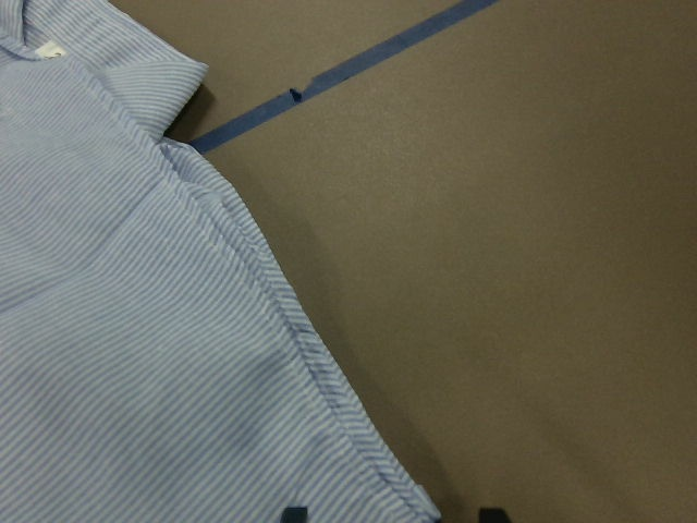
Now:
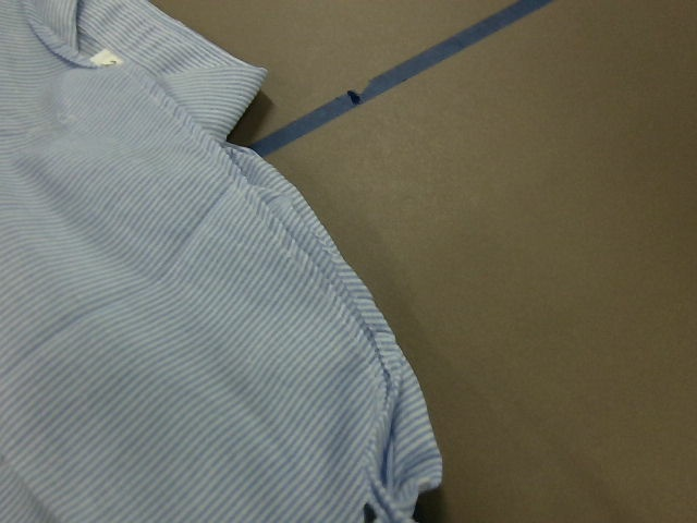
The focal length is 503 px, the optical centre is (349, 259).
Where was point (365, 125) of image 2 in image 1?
[304, 123]
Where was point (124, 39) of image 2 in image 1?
[70, 31]
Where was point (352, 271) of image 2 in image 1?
[278, 270]
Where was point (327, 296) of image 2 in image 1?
[251, 292]
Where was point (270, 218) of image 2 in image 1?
[198, 213]
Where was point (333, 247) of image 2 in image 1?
[263, 245]
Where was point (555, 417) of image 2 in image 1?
[474, 421]
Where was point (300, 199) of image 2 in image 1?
[233, 197]
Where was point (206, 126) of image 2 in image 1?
[141, 121]
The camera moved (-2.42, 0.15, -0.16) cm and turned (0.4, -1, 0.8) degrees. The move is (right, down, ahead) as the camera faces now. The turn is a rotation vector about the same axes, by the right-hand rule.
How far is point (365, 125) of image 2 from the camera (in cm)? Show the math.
Same point in image 1: (304, 123)
Lens distortion: small
Without the rotation = (304, 123) rotated by (-0.4, 1, -0.8) degrees = (311, 128)
Shift in x = 311 − 365 = -54 px
Pixels from centre = 311 − 349 = -38 px
Depth = (focal length × move right − pixels from centre × move ahead) / shift = (503 × (-2.42) − (-38) × (-0.16)) / (-54) = (-1217.26 − 6.08) / (-54) = -1223.34 / (-54) = 22.7 cm
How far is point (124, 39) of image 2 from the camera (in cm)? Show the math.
Same point in image 1: (70, 31)
Lens distortion: small
Without the rotation = (70, 31) rotated by (-0.4, 1, -0.8) degrees = (79, 41)
Shift in x = 79 − 124 = -45 px
Pixels from centre = 79 − 349 = -270 px
Depth = (focal length × move right − pixels from centre × move ahead) / shift = (503 × (-2.42) − (-270) × (-0.16)) / (-45) = (-1217.26 − 43.2) / (-45) = -1260.46 / (-45) = 28.0 cm
